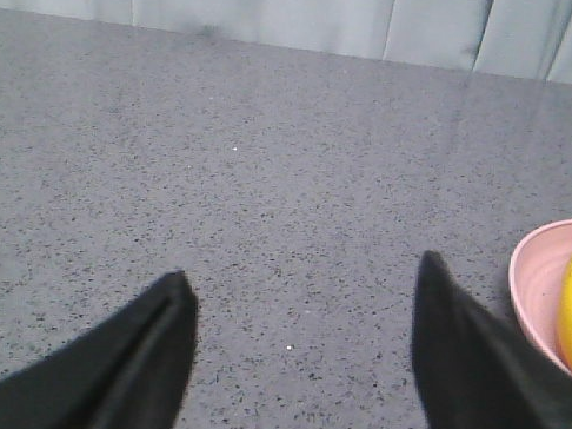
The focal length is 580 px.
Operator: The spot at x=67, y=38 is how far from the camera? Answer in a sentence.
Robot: The depth is 27.3 in.
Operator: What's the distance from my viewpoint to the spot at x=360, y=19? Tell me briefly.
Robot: Looks like 28.1 in.
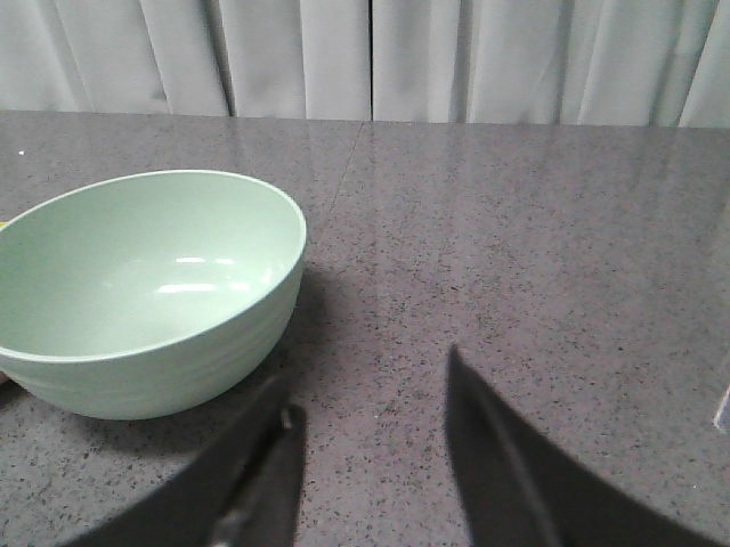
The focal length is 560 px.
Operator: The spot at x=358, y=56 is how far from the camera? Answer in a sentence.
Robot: The depth is 28.1 in.
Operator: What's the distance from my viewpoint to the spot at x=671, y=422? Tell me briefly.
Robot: Looks like 13.3 in.
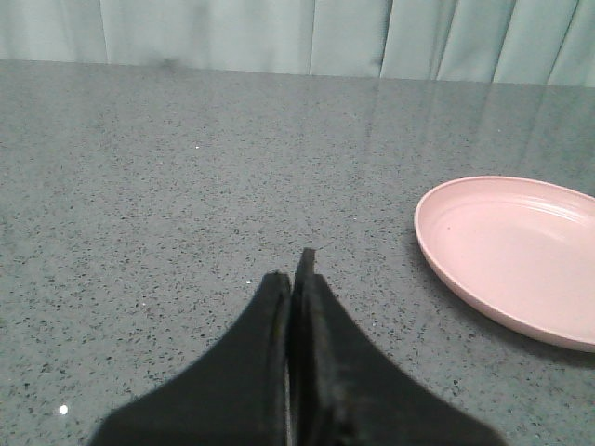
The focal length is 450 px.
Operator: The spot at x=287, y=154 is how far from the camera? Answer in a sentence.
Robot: The depth is 20.0 in.
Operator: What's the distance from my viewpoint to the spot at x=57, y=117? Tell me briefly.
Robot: Looks like 22.0 in.
